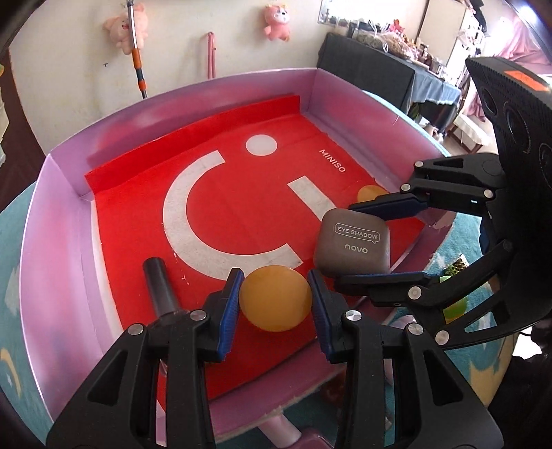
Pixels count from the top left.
Input: depth from camera for pixel (x=247, y=395)
1. 8.3 cm 2. 16.0 cm
Output: 1.
Input: Find the depth of pixel (x=366, y=122).
1. 42.1 cm 2. 90.1 cm 3. 9.2 cm 4. 19.6 cm
Output: 4.
Input: Can you see whether pixel (x=226, y=95) or pixel (x=183, y=341) is farther from the camera?
1. pixel (x=226, y=95) 2. pixel (x=183, y=341)
Output: 1.
Input: Could you estimate how much farther pixel (x=409, y=91) is from the camera than pixel (x=299, y=271)?
1. 19.2 cm 2. 10.6 cm 3. 62.7 cm 4. 34.7 cm
Output: 3.
Input: Measure pixel (x=183, y=341) to pixel (x=299, y=271), straight line.
1. 9.5 cm 2. 14.7 cm 3. 4.0 cm 4. 6.1 cm
Output: 1.
